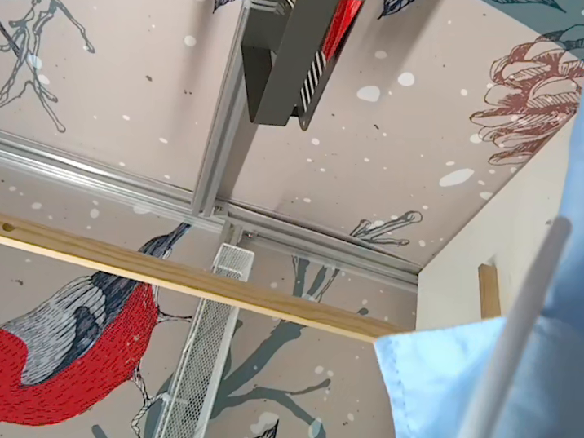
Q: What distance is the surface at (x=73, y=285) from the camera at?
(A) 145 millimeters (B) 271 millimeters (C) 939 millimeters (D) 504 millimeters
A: (C)
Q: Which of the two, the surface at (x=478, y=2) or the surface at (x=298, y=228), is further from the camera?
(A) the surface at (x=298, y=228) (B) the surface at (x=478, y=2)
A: (A)
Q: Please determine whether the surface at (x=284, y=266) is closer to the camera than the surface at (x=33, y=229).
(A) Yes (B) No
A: (B)
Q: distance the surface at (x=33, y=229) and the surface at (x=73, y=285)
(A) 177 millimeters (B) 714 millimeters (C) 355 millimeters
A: (C)
